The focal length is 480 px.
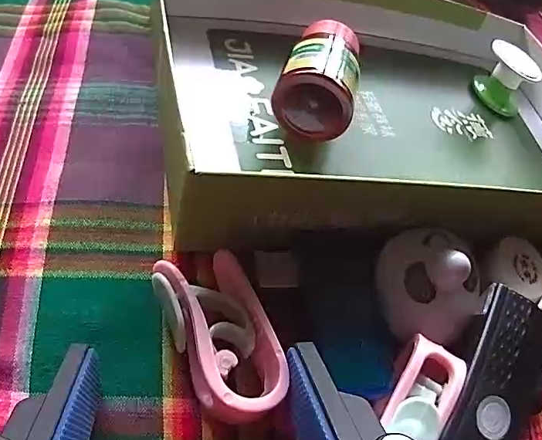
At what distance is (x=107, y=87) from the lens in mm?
185

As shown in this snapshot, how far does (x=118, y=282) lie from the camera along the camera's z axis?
0.136m

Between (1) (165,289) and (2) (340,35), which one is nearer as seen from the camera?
(1) (165,289)

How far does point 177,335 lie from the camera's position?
0.128m

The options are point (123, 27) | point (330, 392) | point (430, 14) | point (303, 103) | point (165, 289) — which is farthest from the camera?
point (430, 14)

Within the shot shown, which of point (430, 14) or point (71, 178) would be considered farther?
point (430, 14)

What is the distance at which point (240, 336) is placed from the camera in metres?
0.127

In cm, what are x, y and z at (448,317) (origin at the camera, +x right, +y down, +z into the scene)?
(5.8, 3.0, 14.4)

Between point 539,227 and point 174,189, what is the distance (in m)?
0.151

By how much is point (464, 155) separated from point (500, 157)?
28 mm

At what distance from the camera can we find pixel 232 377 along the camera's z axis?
125mm

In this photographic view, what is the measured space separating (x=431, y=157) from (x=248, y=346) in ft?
0.428

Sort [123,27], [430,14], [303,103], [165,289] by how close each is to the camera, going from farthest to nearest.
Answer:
[430,14]
[123,27]
[303,103]
[165,289]

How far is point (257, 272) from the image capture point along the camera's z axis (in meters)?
0.139

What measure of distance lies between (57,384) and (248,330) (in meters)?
0.054

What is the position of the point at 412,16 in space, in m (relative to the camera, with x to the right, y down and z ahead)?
(0.087, -0.118, 0.254)

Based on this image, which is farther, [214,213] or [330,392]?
[214,213]

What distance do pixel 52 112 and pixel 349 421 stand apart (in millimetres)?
154

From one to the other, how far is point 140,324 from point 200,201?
0.040 meters

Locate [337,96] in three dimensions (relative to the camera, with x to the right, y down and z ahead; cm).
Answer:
(2.6, -4.7, 17.5)

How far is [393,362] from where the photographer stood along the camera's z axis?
0.130 m

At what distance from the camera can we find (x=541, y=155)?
0.800 feet

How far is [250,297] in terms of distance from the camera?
13.0 cm
